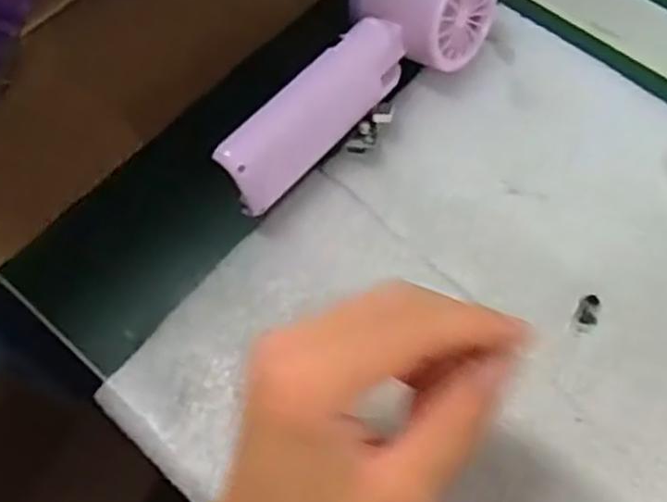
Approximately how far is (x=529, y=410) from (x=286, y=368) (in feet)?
0.410

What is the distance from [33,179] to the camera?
1.203ft

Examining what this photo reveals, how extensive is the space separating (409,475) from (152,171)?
0.216m

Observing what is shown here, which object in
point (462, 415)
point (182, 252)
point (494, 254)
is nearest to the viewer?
point (462, 415)

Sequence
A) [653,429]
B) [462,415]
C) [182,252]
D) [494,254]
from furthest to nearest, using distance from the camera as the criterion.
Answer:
[182,252] → [494,254] → [653,429] → [462,415]

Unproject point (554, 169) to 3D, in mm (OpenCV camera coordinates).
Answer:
(106, -39, 351)

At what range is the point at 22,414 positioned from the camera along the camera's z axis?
97.2 centimetres

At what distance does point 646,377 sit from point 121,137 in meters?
0.271

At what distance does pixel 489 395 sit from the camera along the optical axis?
23.3cm

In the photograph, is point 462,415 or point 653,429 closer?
point 462,415

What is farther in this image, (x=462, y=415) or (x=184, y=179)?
(x=184, y=179)

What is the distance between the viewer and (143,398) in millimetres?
323

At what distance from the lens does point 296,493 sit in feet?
0.740

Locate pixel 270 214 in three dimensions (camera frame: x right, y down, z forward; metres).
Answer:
(-0.030, -0.017, 0.350)

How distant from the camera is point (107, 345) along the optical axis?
35.7 centimetres

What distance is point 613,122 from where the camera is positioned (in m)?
0.359

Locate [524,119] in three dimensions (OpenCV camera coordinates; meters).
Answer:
(0.094, -0.065, 0.361)

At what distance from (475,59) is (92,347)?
0.776 feet

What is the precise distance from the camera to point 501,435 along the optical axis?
303 mm

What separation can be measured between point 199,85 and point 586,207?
0.672 ft

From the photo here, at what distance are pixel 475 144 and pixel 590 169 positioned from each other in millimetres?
55

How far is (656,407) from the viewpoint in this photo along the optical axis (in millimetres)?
309

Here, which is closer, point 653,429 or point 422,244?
point 653,429
